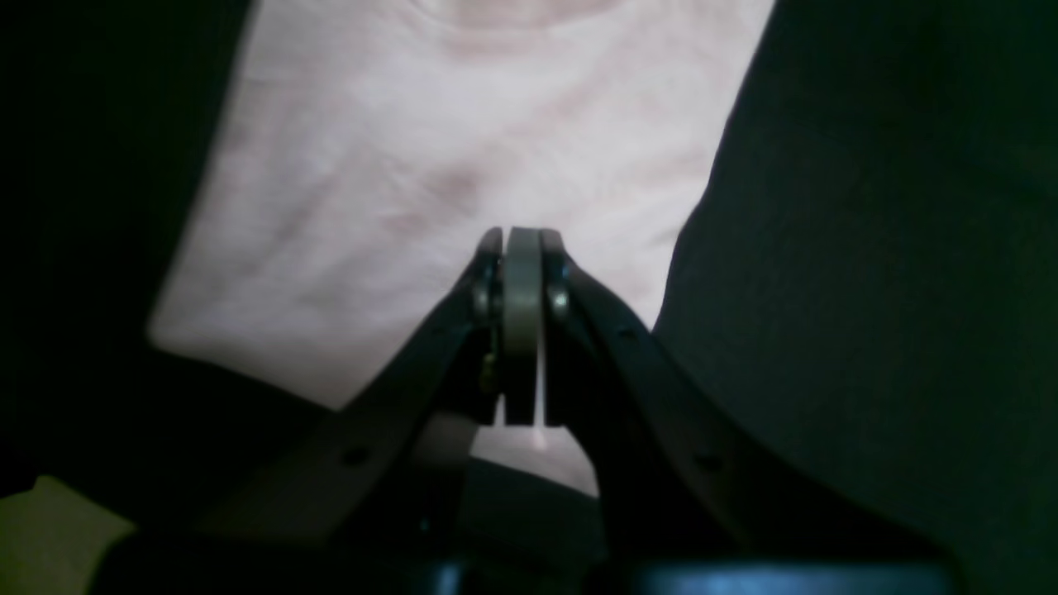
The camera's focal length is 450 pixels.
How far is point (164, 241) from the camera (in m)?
0.203
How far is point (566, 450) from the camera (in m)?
0.182
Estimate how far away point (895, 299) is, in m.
0.183
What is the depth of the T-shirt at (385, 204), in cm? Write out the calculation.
Physical span ~ 21.8 cm
Endpoints: (197, 204), (694, 204)
Span in pixels = 694 - 197 = 497 px
Depth = focal length * physical span / span in pixels = 450 * 21.8 / 497 = 19.7 cm
